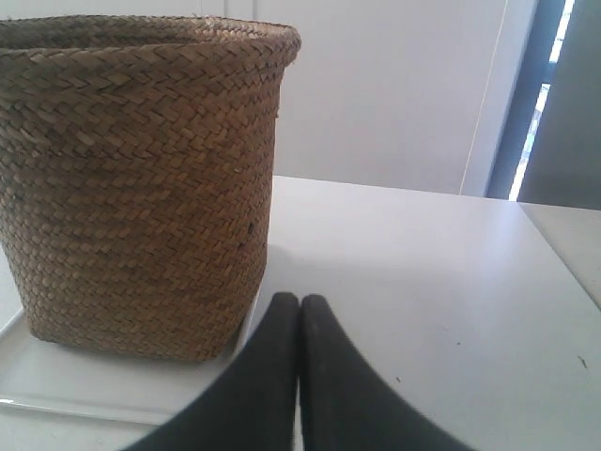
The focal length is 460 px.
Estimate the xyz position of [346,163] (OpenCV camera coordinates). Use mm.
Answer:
(93, -80, 919)

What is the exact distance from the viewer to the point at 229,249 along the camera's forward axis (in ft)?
1.07

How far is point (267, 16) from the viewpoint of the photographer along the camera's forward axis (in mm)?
824

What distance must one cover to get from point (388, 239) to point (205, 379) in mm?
298

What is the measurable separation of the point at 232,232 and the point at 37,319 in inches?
6.64

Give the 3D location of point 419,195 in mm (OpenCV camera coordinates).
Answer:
(182, -12, 708)

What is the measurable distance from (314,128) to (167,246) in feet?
2.07

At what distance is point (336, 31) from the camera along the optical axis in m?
0.81

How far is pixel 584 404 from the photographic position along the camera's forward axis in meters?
0.35

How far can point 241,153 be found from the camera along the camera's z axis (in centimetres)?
30.1

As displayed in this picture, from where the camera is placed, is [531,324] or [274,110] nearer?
[274,110]

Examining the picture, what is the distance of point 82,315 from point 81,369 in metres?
0.06

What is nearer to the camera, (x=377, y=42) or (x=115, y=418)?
(x=115, y=418)

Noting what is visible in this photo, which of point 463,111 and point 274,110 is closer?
point 274,110

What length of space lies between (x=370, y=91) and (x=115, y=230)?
653mm

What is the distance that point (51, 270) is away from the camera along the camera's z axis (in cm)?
31.3

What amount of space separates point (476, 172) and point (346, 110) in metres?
0.28

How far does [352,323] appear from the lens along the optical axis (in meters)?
0.42

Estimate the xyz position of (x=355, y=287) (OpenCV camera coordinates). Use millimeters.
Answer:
(57, 86, 474)

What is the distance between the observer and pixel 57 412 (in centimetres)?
32.0

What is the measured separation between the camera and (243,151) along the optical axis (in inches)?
11.91

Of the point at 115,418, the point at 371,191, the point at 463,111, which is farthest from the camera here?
the point at 463,111

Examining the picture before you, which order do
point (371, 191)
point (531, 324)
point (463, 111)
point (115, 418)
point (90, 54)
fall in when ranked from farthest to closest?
point (463, 111)
point (371, 191)
point (531, 324)
point (115, 418)
point (90, 54)
